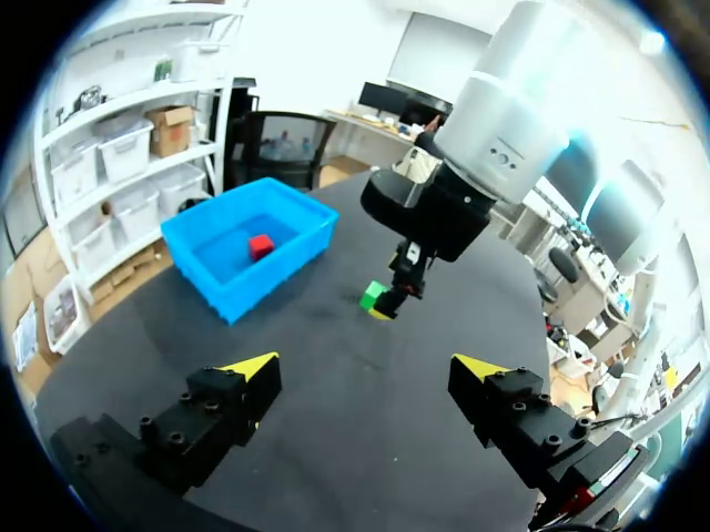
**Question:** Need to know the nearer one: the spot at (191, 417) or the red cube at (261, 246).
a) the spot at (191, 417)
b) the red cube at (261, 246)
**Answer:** a) the spot at (191, 417)

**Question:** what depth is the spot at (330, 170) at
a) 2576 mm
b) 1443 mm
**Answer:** a) 2576 mm

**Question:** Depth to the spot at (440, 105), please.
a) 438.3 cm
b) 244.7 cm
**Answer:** b) 244.7 cm

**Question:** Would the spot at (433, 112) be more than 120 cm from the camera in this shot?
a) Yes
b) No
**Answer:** a) Yes

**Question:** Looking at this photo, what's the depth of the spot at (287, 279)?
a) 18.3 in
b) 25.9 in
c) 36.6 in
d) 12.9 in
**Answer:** d) 12.9 in

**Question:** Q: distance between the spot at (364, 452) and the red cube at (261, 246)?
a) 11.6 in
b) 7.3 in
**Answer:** a) 11.6 in

